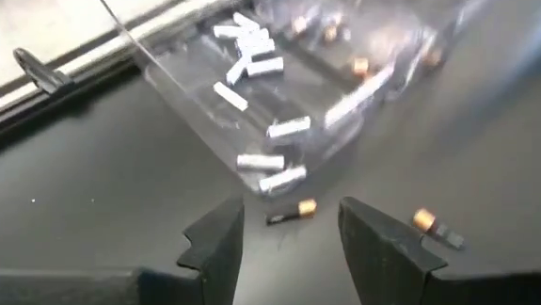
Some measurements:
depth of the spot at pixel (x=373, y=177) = 0.289m.
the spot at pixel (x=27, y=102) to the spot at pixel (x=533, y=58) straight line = 0.590m.
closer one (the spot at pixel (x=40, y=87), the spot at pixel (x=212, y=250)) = The spot at pixel (x=212, y=250).
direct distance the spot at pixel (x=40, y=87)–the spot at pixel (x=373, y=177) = 0.349m.
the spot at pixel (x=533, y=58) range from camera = 0.389m.
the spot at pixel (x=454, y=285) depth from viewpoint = 0.051m.
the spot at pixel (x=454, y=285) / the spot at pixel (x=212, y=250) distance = 0.046m.
